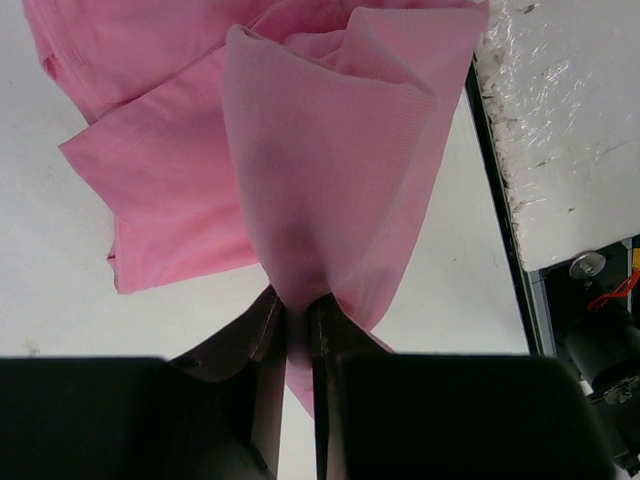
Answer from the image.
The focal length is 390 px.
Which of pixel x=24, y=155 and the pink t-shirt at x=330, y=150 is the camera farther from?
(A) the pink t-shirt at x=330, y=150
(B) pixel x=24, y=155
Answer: (B)
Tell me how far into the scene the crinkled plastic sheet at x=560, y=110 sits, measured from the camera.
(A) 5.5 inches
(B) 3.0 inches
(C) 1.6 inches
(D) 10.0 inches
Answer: (D)
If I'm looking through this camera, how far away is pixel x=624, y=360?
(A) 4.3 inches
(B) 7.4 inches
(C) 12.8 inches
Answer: (C)
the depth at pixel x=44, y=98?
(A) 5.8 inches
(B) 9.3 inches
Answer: (B)
